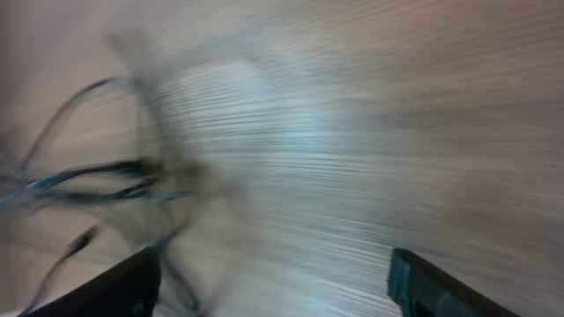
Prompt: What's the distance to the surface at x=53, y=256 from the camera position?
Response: 17.8in or so.

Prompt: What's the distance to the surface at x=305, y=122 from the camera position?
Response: 5.6in or so.

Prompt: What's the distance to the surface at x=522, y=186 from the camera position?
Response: 3.7in or so.

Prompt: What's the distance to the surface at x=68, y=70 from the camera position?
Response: 13.2in or so.

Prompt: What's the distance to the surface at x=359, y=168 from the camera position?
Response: 5.0in or so.

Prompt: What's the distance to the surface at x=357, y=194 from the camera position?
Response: 5.1in or so.

